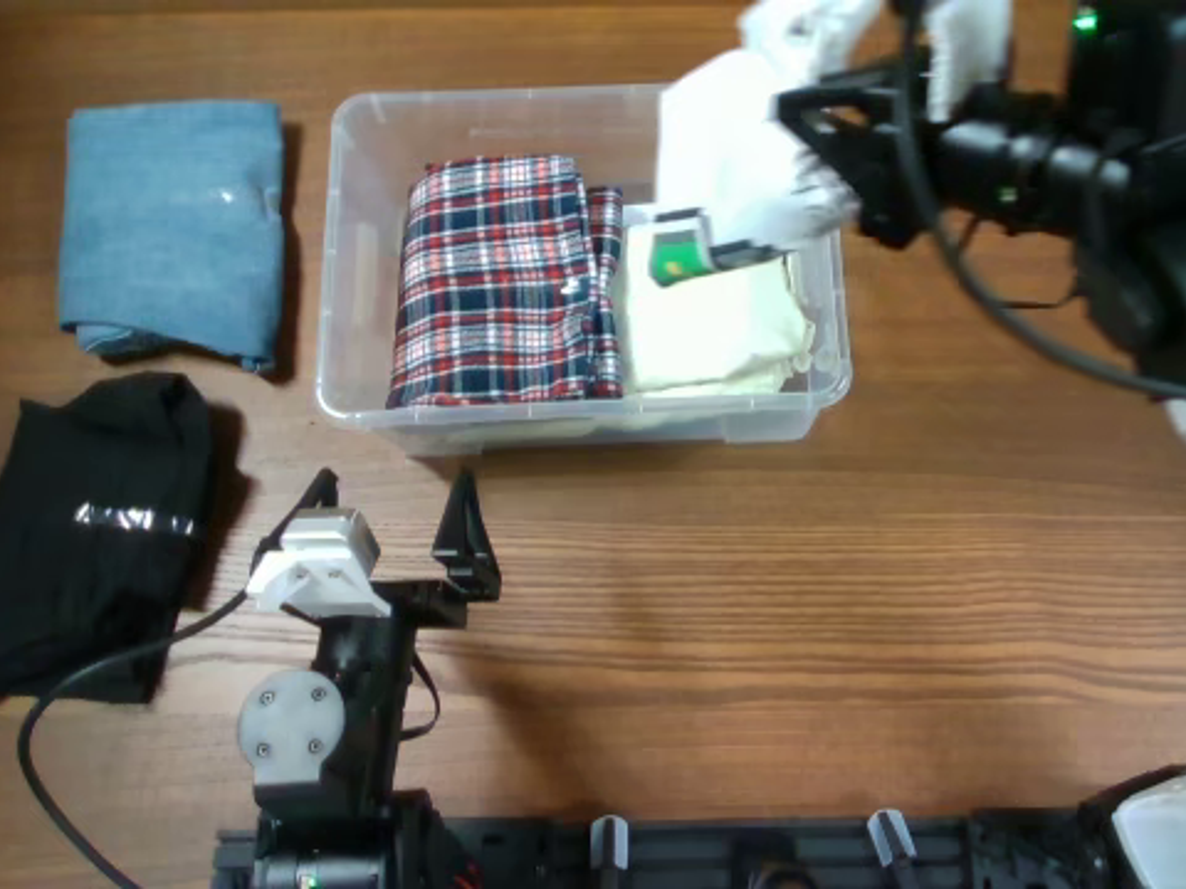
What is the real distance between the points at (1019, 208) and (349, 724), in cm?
42.7
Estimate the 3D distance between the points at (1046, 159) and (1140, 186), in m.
0.058
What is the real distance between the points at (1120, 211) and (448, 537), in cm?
43.4
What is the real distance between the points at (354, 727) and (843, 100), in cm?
41.2
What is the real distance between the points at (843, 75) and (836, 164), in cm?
4.3
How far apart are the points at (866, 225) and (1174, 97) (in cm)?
15.9
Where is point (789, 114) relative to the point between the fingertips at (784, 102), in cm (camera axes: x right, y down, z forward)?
0.2, 0.8, -0.5
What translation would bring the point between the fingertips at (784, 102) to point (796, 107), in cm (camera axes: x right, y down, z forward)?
0.6, 0.6, -1.2
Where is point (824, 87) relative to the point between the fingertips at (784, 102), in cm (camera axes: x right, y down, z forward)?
1.7, 0.3, -3.5
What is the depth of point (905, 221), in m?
0.524
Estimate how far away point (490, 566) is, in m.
0.733
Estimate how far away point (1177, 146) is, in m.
0.435
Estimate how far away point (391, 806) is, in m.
0.649
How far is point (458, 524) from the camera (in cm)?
70.0
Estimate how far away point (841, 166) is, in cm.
56.7
